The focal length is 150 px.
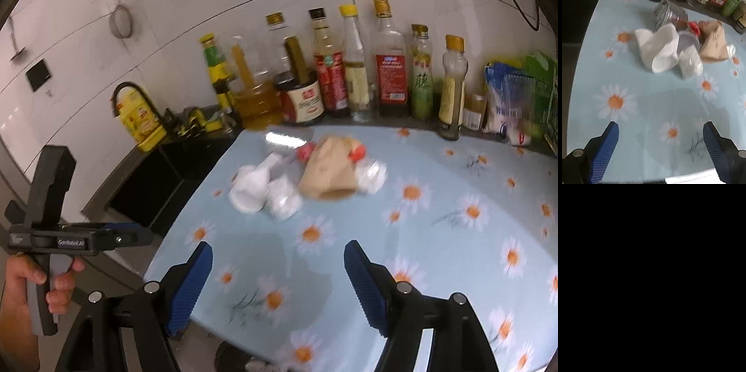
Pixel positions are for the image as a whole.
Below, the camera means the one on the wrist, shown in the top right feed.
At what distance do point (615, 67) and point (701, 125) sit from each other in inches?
7.27

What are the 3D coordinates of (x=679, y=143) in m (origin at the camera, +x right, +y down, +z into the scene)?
(0.041, 0.086, 0.233)

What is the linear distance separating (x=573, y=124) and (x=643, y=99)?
0.120 meters

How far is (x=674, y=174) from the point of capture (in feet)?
0.688

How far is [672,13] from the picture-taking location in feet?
0.885

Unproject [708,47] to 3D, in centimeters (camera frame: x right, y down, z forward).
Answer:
(10.7, -8.7, 27.3)

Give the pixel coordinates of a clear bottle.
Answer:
[668,13]

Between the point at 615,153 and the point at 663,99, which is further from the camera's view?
the point at 663,99

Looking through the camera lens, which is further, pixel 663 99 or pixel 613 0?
pixel 613 0

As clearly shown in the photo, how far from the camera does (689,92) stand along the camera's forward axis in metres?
0.278

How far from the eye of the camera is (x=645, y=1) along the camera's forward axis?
0.353 meters

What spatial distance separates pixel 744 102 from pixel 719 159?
30.5 centimetres

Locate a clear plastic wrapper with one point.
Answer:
[690, 64]

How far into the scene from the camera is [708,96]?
0.289m

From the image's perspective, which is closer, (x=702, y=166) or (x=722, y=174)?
(x=722, y=174)

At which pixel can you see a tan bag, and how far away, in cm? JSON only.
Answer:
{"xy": [713, 44], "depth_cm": 27.1}

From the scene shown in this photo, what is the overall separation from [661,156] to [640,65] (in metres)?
0.163

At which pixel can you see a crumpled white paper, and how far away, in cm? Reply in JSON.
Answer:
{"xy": [658, 51], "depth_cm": 23.0}

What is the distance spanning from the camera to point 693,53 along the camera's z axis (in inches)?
9.99

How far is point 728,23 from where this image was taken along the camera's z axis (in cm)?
45.5

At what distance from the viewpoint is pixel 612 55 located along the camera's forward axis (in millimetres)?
257
